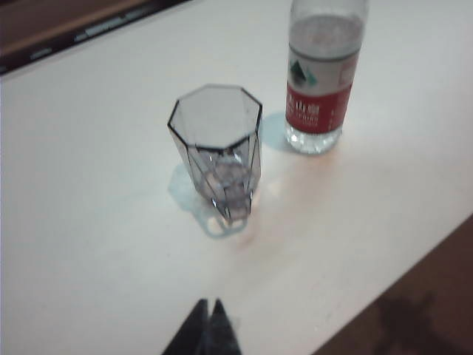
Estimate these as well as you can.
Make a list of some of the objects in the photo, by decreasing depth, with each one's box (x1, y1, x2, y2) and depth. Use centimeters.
1. clear drinking glass: [168, 84, 262, 222], 33.0 cm
2. plastic water bottle: [285, 0, 368, 154], 26.6 cm

